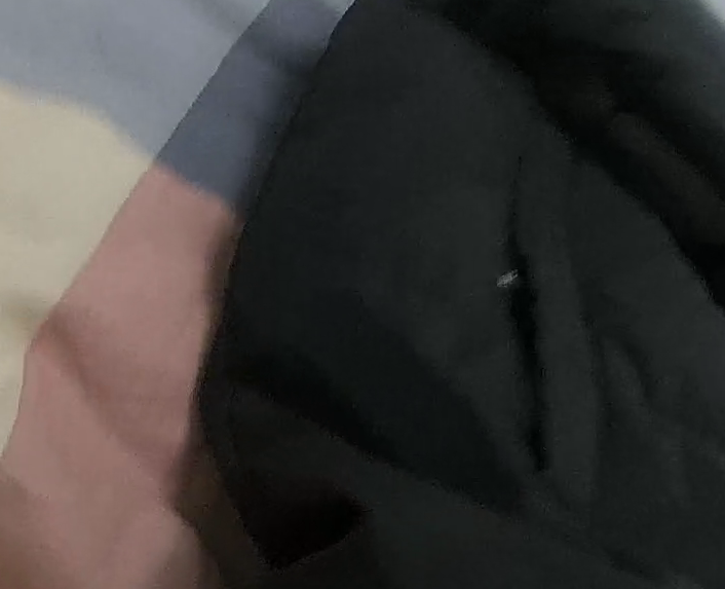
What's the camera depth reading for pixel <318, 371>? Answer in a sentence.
Its depth is about 14.0 centimeters.
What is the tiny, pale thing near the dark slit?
A small light-coloured speck, possibly a zip pull
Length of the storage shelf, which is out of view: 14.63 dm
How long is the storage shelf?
14.63 dm
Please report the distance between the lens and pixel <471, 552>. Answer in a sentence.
That's 10.7 centimeters.
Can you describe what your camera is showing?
A dim, blurry close-up shows dark, creased cloth lying over lighter fabric with blocks of soft colour.
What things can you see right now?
I can see a dark piece of fabric that looks like a garment, and pale cloth in pink, cream and bluish grey.
